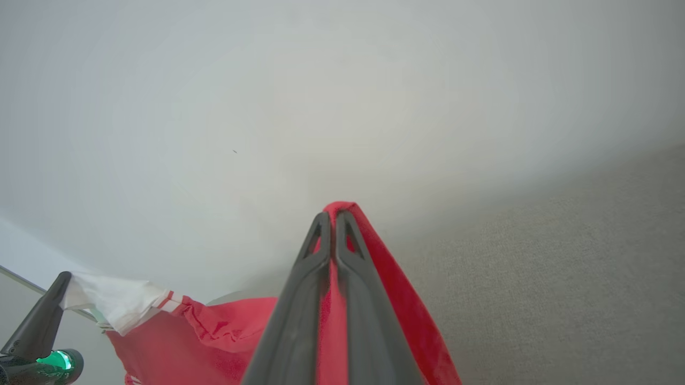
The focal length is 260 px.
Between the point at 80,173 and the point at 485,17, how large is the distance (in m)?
0.914

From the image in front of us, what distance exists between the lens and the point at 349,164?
50.3cm

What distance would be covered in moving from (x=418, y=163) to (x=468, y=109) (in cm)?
11.7

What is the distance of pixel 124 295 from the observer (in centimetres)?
26.0

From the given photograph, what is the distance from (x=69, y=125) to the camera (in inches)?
21.55

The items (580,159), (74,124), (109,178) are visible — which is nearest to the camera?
(580,159)

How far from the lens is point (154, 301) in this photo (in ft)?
0.829

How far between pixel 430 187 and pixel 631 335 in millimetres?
353

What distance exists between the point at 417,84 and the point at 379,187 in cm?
19.6

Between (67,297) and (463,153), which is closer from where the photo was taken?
(67,297)

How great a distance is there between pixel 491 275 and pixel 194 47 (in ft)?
1.774

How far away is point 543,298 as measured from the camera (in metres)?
0.243

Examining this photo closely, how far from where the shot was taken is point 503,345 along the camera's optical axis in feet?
0.770

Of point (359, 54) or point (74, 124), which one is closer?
point (359, 54)

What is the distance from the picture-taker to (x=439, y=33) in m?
0.355

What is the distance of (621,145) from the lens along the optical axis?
1.323ft

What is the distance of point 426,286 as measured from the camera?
0.325 m

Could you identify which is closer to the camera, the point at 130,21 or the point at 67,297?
the point at 67,297

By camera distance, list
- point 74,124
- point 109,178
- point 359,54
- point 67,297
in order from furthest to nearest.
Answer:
1. point 109,178
2. point 74,124
3. point 359,54
4. point 67,297

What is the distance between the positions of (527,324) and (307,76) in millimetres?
432

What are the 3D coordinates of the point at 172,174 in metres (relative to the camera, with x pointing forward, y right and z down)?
(0.584, -0.385, -0.087)

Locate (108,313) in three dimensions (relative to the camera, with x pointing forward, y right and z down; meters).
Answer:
(0.254, -0.237, 0.101)

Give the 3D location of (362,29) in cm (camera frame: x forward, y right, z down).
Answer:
(36.6, 2.8, -26.1)
